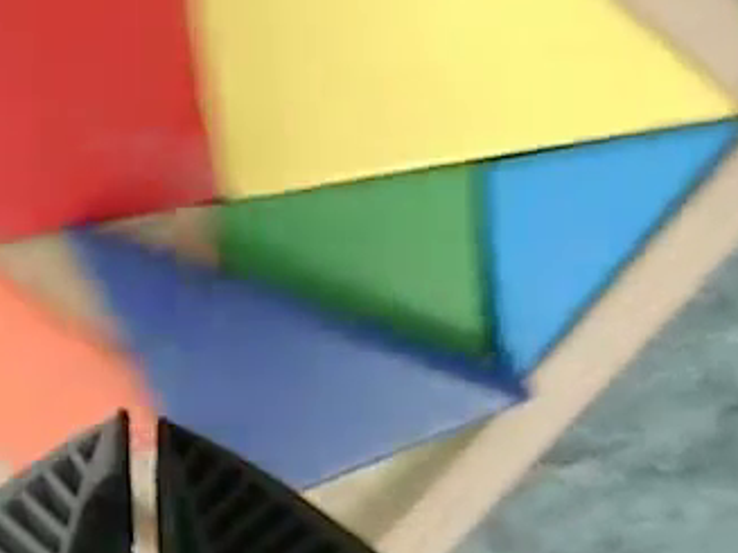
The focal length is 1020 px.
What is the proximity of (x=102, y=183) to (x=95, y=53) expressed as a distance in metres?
0.017

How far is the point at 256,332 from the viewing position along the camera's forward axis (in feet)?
0.472

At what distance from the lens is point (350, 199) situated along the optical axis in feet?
0.461

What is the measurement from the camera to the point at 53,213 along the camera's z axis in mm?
136

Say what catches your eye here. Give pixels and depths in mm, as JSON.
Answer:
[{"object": "light blue triangle", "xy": [587, 215], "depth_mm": 146}, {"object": "large red triangle", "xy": [12, 46], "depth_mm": 129}]

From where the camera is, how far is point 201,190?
138 mm

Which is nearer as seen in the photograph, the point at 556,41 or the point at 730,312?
the point at 556,41

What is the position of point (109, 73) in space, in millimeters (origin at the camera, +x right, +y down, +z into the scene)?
(-34, -27, 131)

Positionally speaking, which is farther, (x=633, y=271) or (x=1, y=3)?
(x=633, y=271)

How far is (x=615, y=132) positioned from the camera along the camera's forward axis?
14.2 centimetres

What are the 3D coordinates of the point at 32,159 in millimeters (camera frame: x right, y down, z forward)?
(-45, -16, 133)

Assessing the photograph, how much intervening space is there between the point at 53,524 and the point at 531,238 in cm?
7.7

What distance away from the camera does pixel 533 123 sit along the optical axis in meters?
0.140

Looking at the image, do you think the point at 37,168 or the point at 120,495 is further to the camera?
the point at 37,168

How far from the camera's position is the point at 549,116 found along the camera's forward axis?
0.460ft

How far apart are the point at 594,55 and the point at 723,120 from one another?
0.79 inches

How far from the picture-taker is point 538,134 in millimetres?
141
